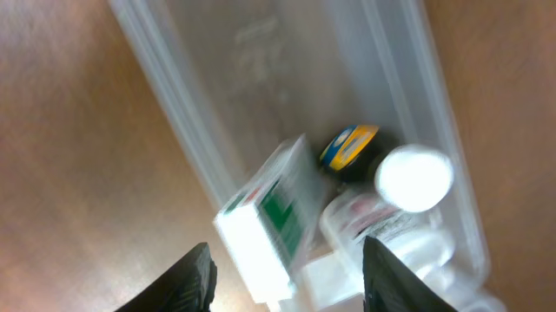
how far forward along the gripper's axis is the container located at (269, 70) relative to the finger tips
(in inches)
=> 6.8
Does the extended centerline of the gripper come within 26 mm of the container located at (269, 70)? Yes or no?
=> No.
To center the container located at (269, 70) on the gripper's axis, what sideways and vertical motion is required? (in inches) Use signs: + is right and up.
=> -0.2, 1.5
